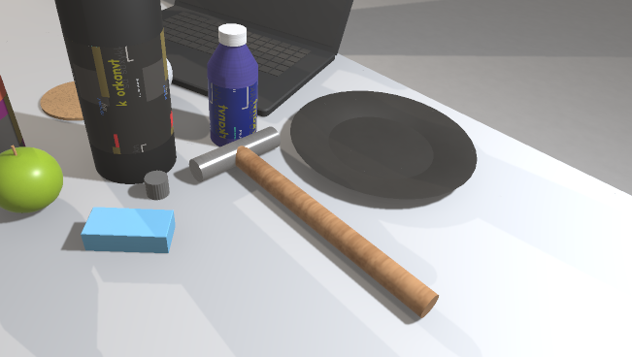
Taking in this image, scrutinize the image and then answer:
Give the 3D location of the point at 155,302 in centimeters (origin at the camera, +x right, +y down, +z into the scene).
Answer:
(-13.4, 10.3, 38.8)

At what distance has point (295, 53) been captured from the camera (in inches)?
29.78

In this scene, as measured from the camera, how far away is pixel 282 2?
0.794m

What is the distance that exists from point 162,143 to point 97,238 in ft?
0.405

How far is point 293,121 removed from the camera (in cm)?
59.2

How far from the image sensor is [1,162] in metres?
0.415

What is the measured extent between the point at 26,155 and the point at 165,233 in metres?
0.149

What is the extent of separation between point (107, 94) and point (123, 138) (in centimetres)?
4.9

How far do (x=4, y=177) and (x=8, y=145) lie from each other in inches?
2.44

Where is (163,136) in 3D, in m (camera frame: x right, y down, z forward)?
(-0.160, -0.044, 0.486)

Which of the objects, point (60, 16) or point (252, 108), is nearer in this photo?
point (60, 16)

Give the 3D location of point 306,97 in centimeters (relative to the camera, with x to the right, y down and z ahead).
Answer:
(-1.4, -11.8, 67.7)

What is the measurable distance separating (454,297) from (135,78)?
1.159ft

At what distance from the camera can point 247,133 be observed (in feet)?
1.824

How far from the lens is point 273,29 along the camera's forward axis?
807 mm

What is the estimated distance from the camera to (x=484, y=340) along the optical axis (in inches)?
15.54

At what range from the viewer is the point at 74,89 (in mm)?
621

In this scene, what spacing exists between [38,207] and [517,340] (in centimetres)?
44.5

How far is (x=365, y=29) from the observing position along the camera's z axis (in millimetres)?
2705
